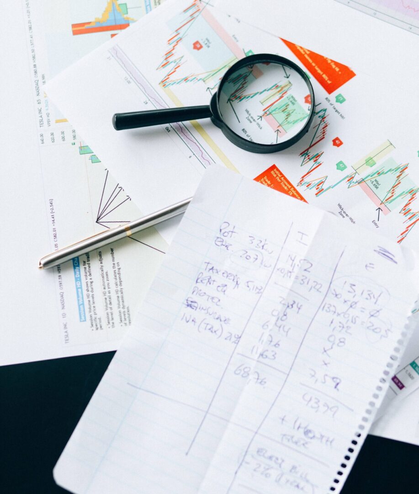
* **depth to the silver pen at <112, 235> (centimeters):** 60.1
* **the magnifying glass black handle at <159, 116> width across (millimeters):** 12
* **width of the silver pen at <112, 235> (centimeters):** 1.1
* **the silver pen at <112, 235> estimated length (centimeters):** 13.5
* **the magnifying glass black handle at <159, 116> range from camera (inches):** 23.7
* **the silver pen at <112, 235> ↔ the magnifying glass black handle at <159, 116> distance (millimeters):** 105
